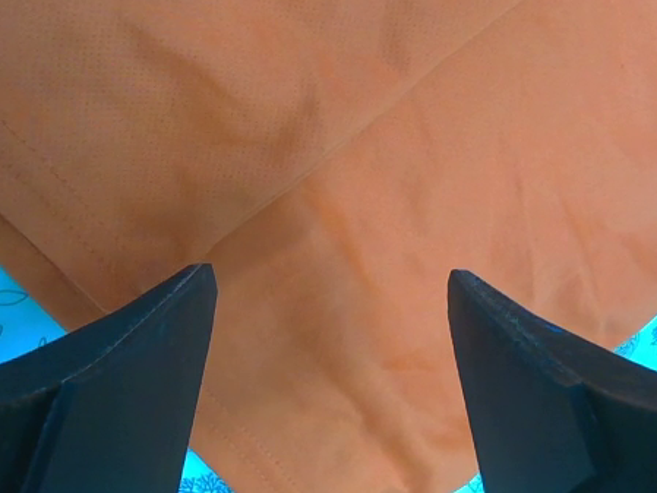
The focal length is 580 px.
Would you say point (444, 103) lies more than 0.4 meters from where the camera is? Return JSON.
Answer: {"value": false}
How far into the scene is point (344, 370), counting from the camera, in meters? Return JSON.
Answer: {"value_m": 0.213}
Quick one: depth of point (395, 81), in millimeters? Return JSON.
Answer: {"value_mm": 170}
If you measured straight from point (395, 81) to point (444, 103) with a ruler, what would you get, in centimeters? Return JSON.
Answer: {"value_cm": 3.0}
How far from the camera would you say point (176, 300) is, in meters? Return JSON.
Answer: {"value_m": 0.119}
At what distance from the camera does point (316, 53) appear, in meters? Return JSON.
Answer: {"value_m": 0.163}
